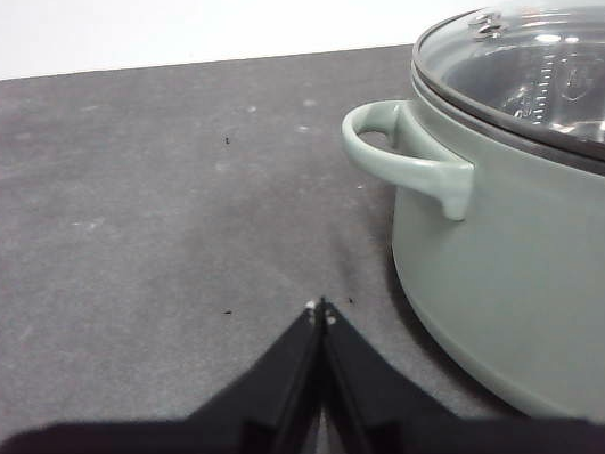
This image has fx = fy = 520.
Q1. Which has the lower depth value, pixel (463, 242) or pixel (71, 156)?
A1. pixel (463, 242)

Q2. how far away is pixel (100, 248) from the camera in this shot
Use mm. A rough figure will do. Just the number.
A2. 376

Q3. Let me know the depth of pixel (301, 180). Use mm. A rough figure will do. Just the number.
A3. 442

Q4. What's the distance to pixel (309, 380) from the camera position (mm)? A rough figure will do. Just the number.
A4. 105

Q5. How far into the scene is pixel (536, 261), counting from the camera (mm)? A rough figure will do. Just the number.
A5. 180

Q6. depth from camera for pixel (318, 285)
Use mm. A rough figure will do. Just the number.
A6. 329

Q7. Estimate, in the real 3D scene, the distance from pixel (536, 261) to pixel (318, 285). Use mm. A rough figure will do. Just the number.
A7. 167

